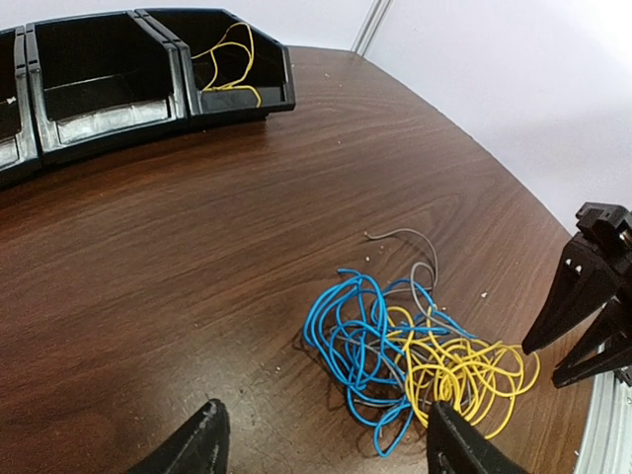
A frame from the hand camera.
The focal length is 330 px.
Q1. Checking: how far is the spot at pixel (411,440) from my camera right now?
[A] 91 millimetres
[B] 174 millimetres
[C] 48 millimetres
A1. B

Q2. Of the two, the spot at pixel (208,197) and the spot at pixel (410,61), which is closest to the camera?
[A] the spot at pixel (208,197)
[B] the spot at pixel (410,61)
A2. A

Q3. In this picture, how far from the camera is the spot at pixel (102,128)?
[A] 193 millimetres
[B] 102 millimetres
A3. A

